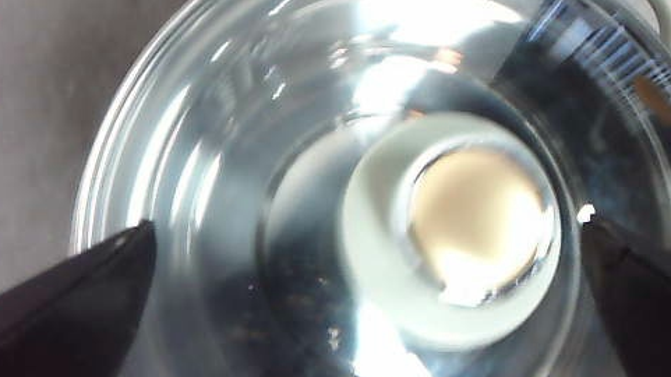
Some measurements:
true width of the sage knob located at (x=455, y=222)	7 centimeters
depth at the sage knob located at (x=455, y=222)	18 centimeters
